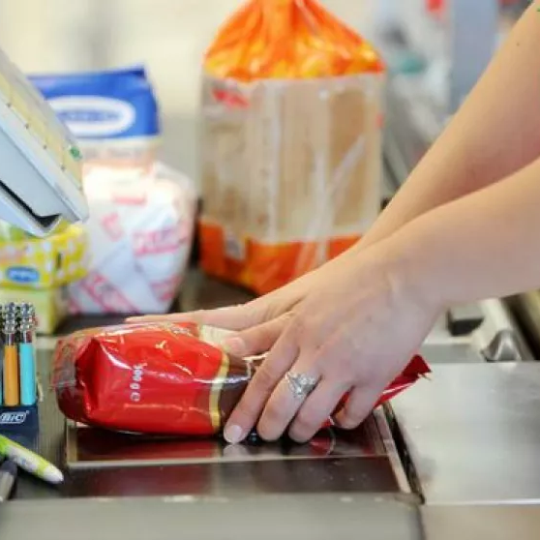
How far into the scene is the yellow package at (30, 259), counting from the camera? A rough figure will do.
Answer: 1.9 m
The red snack bag at (162, 378) vs the blue and white packaging at (107, 114): is the first one farther from the camera? Yes or no?
Answer: No
Which is the more distant of point (20, 394) and point (180, 109)?
Answer: Point (180, 109)
